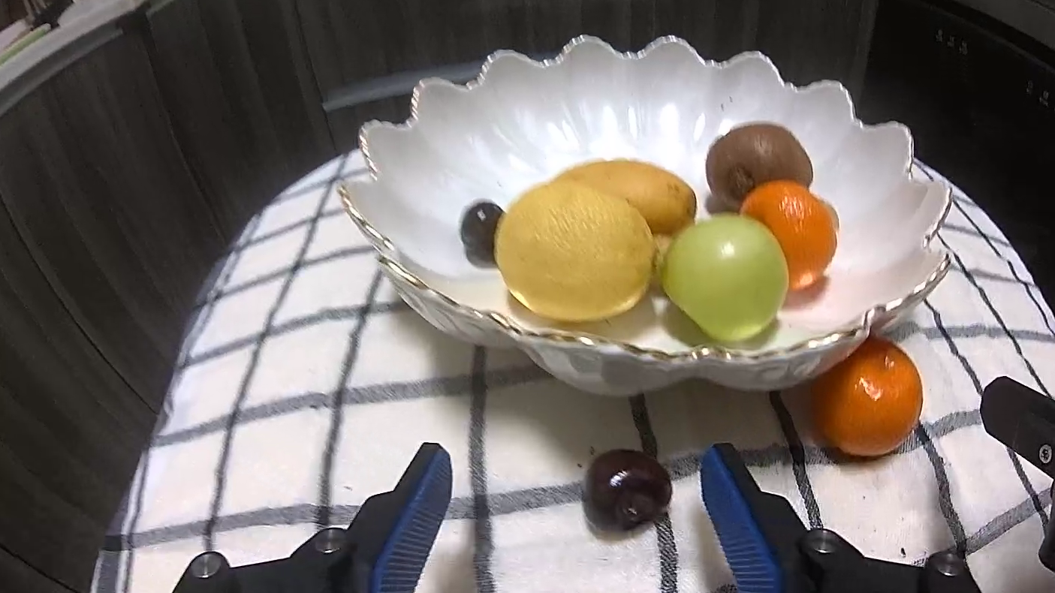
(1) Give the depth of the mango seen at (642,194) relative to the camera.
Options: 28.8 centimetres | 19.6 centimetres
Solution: 19.6 centimetres
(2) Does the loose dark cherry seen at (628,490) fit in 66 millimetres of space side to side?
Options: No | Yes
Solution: Yes
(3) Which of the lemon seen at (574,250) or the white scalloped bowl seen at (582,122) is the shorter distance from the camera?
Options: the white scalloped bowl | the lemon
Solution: the lemon
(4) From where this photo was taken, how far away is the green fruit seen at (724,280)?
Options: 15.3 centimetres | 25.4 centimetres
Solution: 15.3 centimetres
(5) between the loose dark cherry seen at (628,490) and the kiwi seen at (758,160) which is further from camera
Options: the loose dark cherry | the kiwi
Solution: the kiwi
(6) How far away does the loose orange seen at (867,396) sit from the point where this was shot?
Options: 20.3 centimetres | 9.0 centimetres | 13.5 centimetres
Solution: 13.5 centimetres
